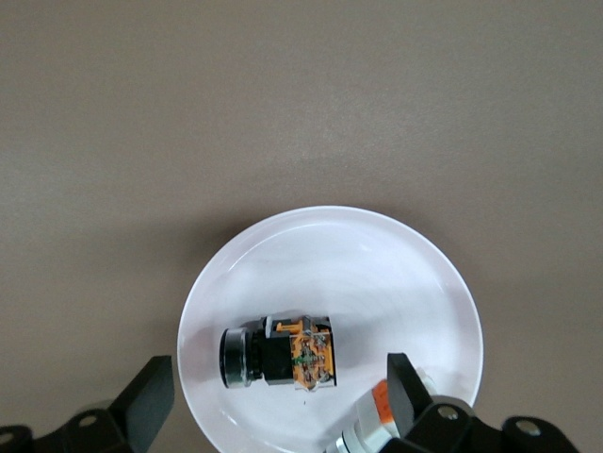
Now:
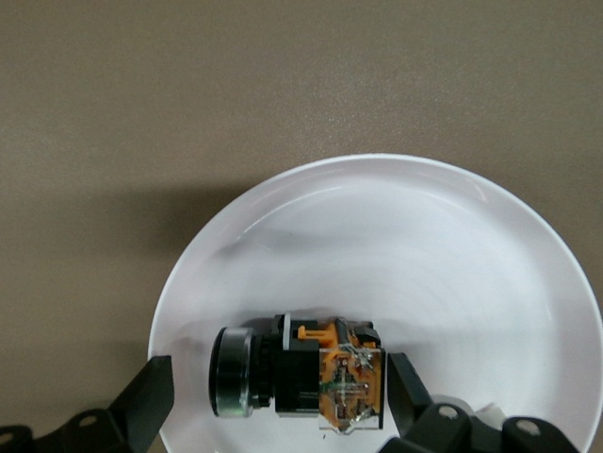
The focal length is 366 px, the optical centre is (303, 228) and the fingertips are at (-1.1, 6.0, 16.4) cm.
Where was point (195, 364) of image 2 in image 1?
[209, 355]
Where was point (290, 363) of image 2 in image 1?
[272, 347]
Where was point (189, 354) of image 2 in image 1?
[204, 348]
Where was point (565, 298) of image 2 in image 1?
[456, 290]
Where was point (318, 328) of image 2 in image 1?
[291, 324]
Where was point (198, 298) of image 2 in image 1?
[208, 310]
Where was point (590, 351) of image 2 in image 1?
[475, 323]
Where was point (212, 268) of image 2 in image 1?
[216, 288]
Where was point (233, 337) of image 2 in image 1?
[233, 334]
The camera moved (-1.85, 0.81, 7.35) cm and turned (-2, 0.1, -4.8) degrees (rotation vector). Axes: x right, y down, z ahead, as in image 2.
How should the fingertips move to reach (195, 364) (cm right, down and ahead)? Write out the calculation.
In image 1: (209, 355)
Lens distortion: small
With the camera's turn undone = (209, 355) rotated by (2, -0.1, 4.8) degrees = (200, 333)
Disparity in y = 333 − 364 = -31 px
Pixels from centre = 333 − 228 = 105 px
Depth = (focal length × move down − pixels from centre × move ahead) / disparity = (366 × 0.81 − 105 × 7.35) / (-31) = (296.46 − 771.75) / (-31) = -475.29 / (-31) = 15.3 cm
Right of the camera = (x − centre x) × depth / focal length = (195 − 303) × 15.3 / 366 = -4.5 cm
Down from the camera = (y − centre y) × depth / focal length = (364 − 228) × 15.3 / 366 = 5.7 cm
From the fingertips = (right, down, depth) − fingertips = (-4.5, 5.7, 15.3) − (-1.1, 6.0, 16.4) = (-3.4, -0.3, -1.1) cm
Between the fingers? maybe
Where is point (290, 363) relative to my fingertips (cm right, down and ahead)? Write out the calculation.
In image 1: (272, 347)
Lens distortion: small
With the camera's turn undone = (272, 347) rotated by (2, -0.1, 4.8) degrees = (262, 330)
Disparity in y = 330 − 363 = -33 px
Pixels from centre = 330 − 228 = 102 px
Depth = (focal length × move down − pixels from centre × move ahead) / disparity = (366 × 0.81 − 102 × 7.35) / (-33) = (296.46 − 749.7) / (-33) = -453.24 / (-33) = 13.7 cm
Right of the camera = (x − centre x) × depth / focal length = (290 − 303) × 13.7 / 366 = -0.5 cm
Down from the camera = (y − centre y) × depth / focal length = (363 − 228) × 13.7 / 366 = 5.1 cm
From the fingertips = (right, down, depth) − fingertips = (-0.5, 5.1, 13.7) − (-1.1, 6.0, 16.4) = (0.6, -0.9, -2.7) cm
Between the fingers? maybe
